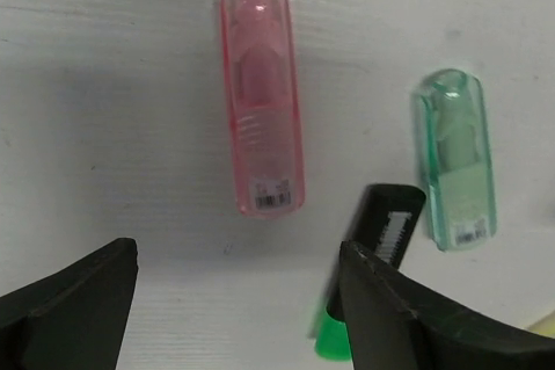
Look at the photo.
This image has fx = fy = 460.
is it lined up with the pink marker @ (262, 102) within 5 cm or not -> yes
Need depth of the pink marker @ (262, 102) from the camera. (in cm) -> about 14.8 cm
